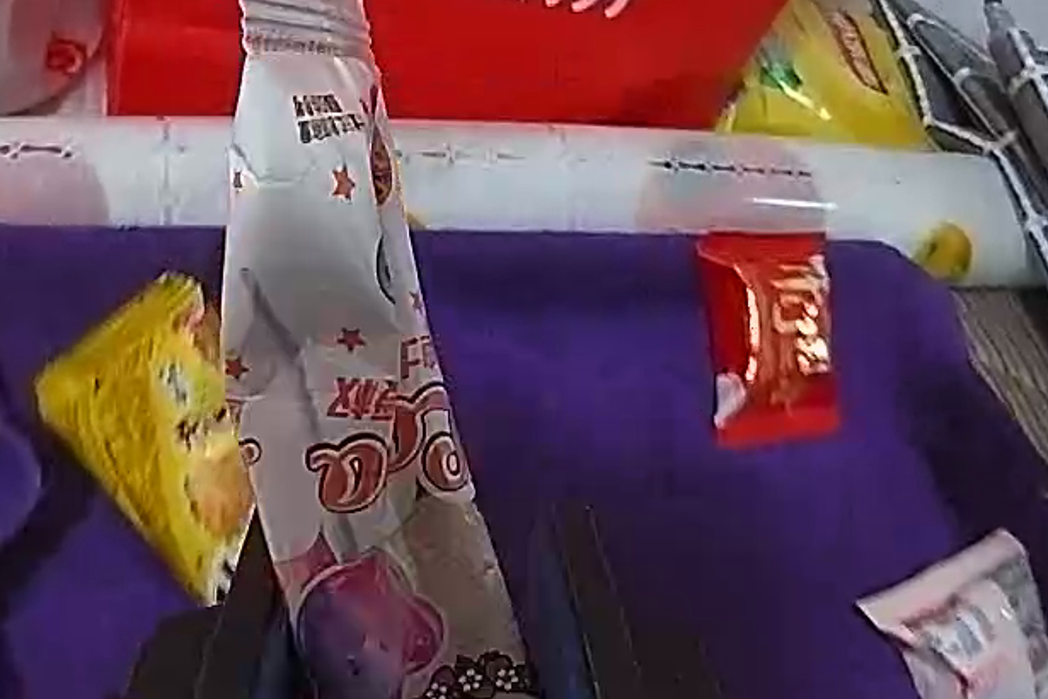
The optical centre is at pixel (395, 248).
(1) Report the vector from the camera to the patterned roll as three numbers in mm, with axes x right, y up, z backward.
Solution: -84, 18, -262
